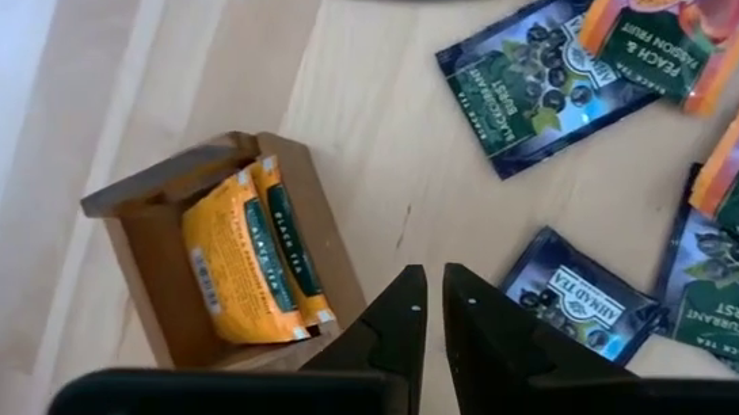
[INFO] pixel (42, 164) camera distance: 239 mm
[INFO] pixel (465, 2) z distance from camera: 200 mm
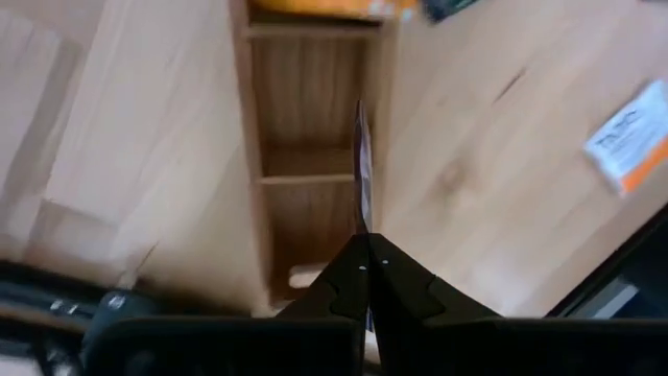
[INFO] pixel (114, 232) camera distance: 240 mm
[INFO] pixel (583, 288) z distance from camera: 358 mm
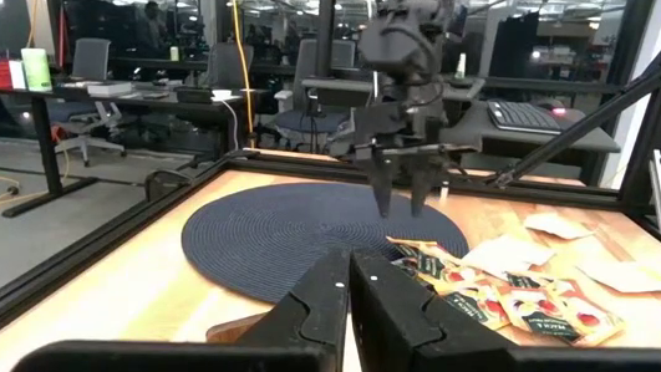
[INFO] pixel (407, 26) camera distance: 418 mm
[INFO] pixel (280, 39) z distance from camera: 3457 mm
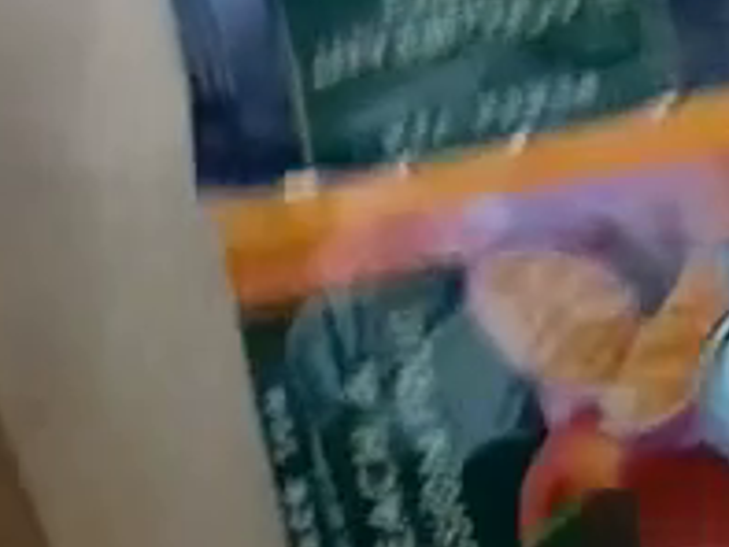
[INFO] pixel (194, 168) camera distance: 141 mm
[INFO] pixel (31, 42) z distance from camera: 146 mm
